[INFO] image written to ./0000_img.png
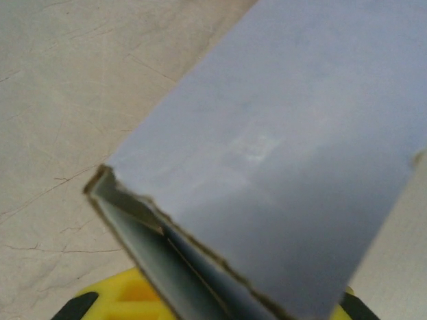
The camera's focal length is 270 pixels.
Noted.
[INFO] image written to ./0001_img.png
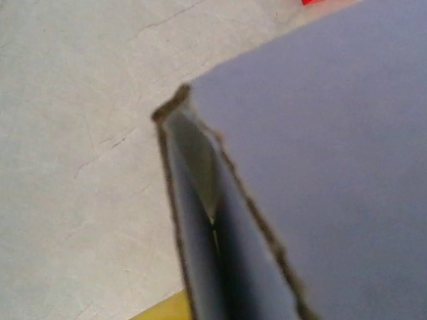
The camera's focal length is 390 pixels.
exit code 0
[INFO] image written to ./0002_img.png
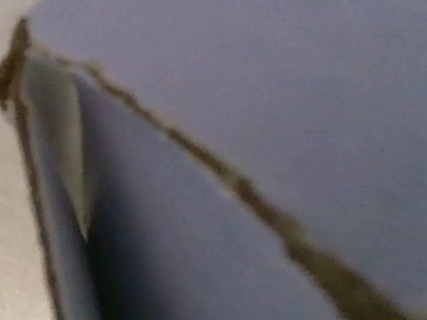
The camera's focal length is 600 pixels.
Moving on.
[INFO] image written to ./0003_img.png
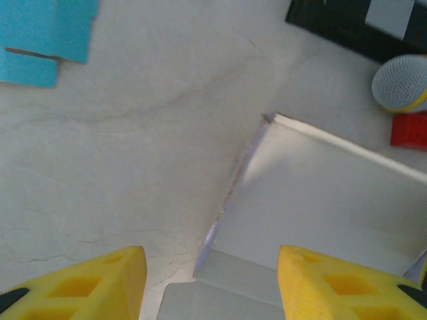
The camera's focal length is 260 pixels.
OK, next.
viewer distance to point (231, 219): 239 mm
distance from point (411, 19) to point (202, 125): 210 mm
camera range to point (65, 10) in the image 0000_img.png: 187 mm
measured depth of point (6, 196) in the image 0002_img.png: 156 mm
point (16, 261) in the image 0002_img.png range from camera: 160 mm
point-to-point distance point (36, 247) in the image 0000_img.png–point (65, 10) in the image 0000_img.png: 160 mm
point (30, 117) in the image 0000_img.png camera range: 163 mm
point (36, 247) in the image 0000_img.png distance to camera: 142 mm
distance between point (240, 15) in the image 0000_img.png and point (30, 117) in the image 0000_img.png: 161 mm
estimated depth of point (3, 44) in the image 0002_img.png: 150 mm
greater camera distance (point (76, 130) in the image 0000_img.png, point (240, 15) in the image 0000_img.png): point (240, 15) in the image 0000_img.png
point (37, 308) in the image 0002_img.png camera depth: 165 mm
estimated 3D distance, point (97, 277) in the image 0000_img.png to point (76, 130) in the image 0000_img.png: 86 mm
